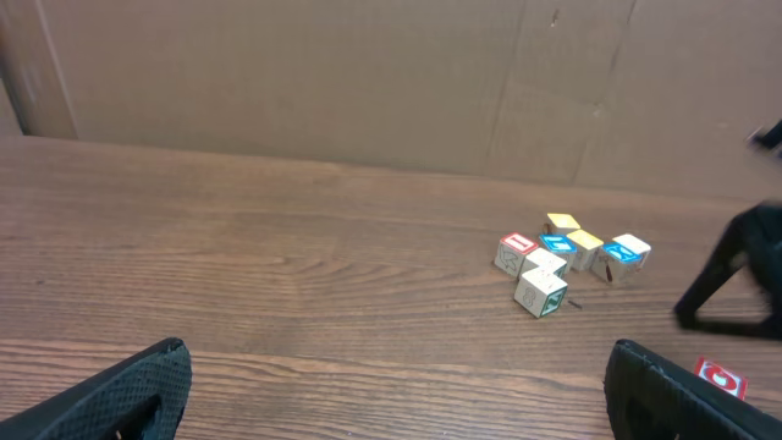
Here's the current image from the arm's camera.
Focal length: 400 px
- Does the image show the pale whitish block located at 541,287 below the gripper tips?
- no
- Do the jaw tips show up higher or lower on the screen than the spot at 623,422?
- higher
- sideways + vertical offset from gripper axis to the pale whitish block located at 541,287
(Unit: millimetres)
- 131 mm right and 134 mm down
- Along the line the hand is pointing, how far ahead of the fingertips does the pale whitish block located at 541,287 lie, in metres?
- 0.217 m
